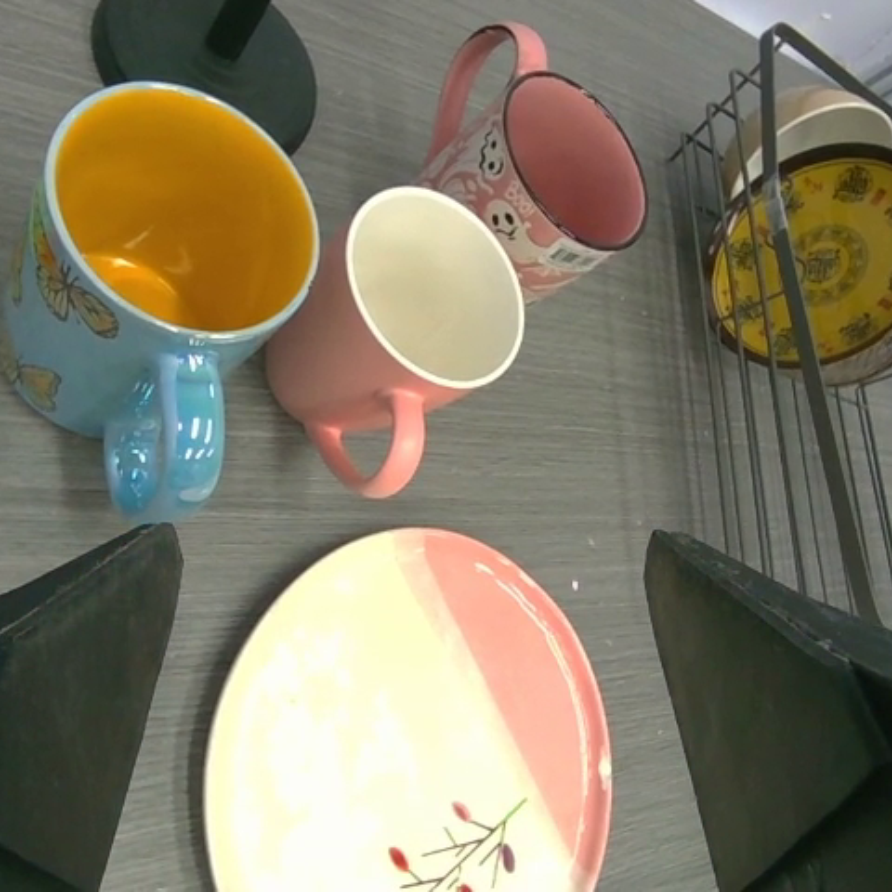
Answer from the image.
Going from the orange-lined mug at <170, 246> to the pink mug at <420, 333>, what are the camera-frame left/right, up/down and forward/back distances?
[A] right by 10.0 cm, up by 2.9 cm, forward by 4.1 cm [B] left by 10.0 cm, down by 2.9 cm, forward by 4.1 cm [C] right by 10.0 cm, down by 2.9 cm, forward by 4.1 cm [D] left by 10.0 cm, up by 2.9 cm, forward by 4.1 cm
[C] right by 10.0 cm, down by 2.9 cm, forward by 4.1 cm
Keeping the large plate at <409, 753> where it is, which way must the orange-lined mug at <170, 246> be moved to reach it, right or left?
[A] right [B] left
[A] right
In this photo, which way must the large plate at <409, 753> travel vertically to reach the orange-lined mug at <170, 246>: up or down?
[A] up [B] down
[A] up
